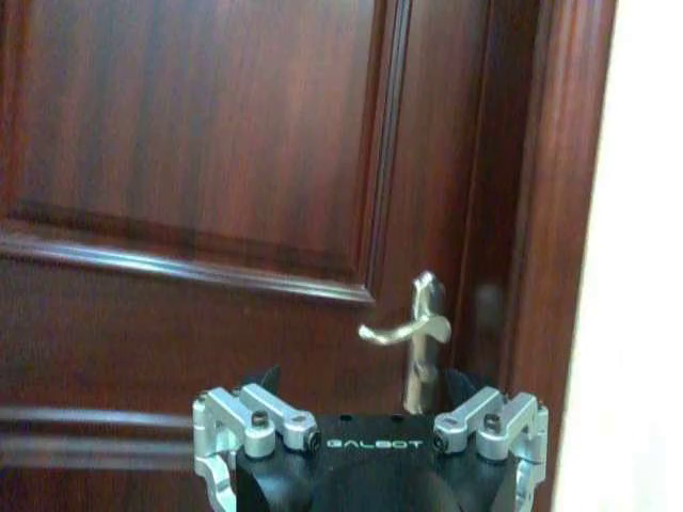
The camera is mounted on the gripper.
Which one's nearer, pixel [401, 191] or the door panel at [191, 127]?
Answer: The door panel at [191, 127]
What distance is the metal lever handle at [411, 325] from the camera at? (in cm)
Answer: 41.5 centimetres
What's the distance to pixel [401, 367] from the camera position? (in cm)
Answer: 45.9 centimetres
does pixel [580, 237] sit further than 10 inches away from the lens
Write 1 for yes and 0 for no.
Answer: 1
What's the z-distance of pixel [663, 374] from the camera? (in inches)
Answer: 17.3 inches
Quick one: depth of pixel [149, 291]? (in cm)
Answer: 38.8 centimetres
